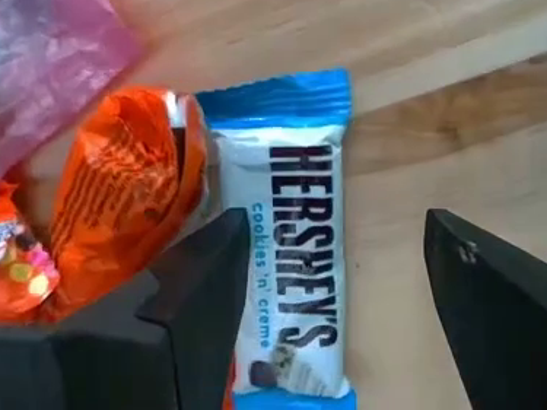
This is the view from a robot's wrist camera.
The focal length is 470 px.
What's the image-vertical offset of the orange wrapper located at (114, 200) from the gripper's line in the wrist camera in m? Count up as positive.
0.011

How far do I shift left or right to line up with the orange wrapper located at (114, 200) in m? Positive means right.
-0.050

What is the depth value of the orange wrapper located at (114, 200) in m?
0.101

